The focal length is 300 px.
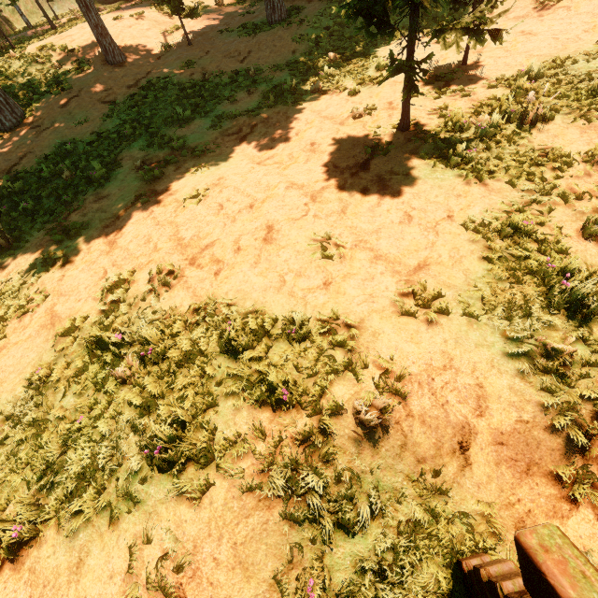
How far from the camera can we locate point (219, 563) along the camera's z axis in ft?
10.6

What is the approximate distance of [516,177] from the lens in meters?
6.25

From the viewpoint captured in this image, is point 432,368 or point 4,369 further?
point 4,369

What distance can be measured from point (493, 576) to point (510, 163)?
24.0 feet

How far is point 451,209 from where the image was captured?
6.11 meters

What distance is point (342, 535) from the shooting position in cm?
370

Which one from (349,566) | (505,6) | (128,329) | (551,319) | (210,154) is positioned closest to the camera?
(349,566)

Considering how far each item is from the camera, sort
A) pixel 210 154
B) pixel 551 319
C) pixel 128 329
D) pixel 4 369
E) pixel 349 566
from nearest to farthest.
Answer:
pixel 349 566 < pixel 551 319 < pixel 128 329 < pixel 4 369 < pixel 210 154

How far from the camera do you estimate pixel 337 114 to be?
9.84 m

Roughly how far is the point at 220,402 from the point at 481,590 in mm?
3350

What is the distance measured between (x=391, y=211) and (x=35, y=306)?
318 inches

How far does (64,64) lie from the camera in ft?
46.8

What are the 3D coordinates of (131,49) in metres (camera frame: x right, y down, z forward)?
(-8.30, -12.37, 14.80)

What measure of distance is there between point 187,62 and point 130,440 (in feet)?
54.2

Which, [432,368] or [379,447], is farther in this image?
[432,368]

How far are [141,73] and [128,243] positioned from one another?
462 inches

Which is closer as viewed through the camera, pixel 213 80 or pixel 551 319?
pixel 551 319

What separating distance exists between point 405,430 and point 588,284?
10.7ft

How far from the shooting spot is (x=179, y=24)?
1666cm

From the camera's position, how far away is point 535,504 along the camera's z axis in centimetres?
375

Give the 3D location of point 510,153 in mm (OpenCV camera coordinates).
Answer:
(4742, -3255, 6699)

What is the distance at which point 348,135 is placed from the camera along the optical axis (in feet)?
29.0

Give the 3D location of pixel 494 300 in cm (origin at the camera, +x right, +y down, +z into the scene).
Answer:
(308, 2, 470)
